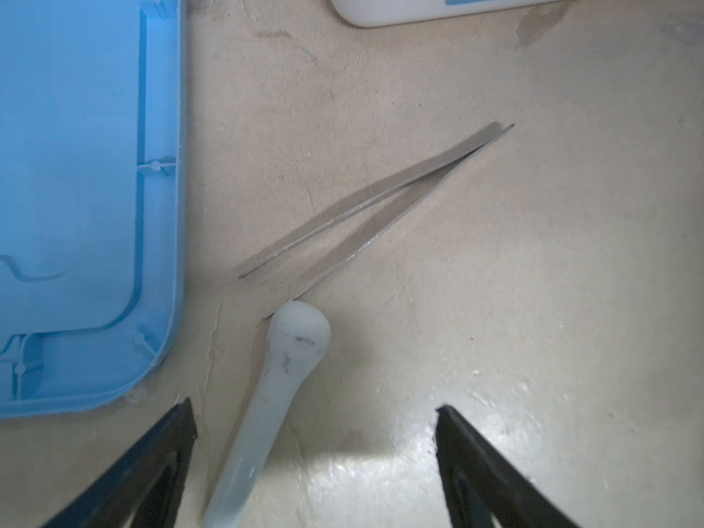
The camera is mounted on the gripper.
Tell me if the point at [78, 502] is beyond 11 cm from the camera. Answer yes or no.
No

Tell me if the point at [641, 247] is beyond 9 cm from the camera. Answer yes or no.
Yes

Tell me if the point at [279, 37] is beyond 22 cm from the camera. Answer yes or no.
No

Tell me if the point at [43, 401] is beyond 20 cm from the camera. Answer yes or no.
No

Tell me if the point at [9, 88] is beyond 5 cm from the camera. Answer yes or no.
Yes

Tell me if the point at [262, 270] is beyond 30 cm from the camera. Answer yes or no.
No

